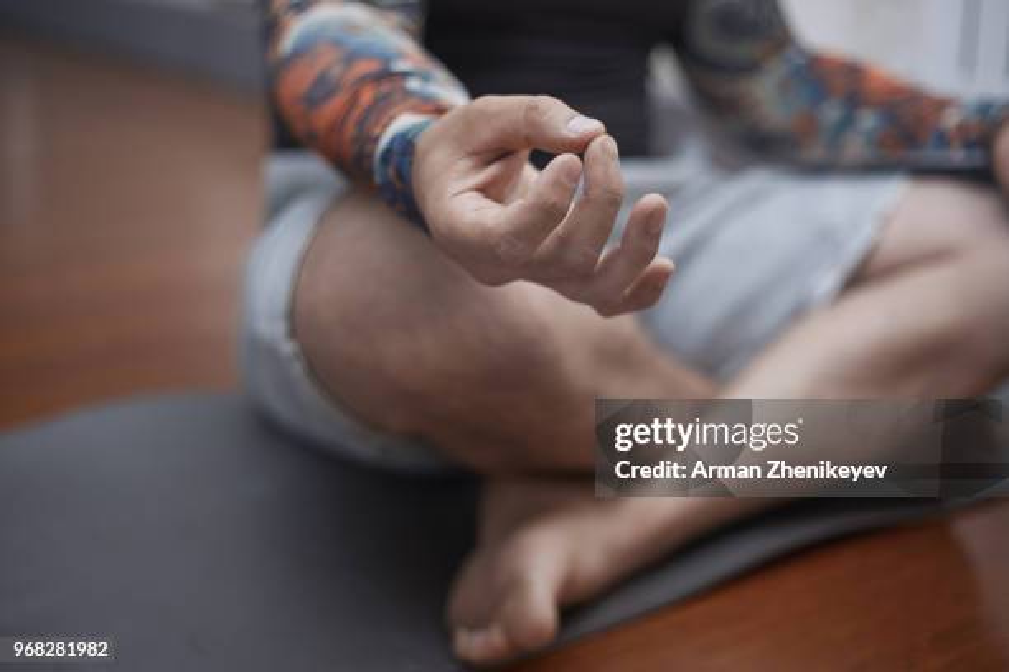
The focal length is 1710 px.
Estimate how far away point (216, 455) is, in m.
1.428
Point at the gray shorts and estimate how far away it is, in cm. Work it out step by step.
Position in the image: (698, 315)
Opposite edges: (243, 340), (881, 226)
Size in the image = √((881 - 243)² + (340 - 226)²) = 648 px
Real size ≈ 52.0 cm
Distance = focal length × real size / size in the image = 1710 × 52.0 / 648 = 137.2 cm
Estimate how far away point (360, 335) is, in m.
1.162
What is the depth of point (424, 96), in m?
1.073
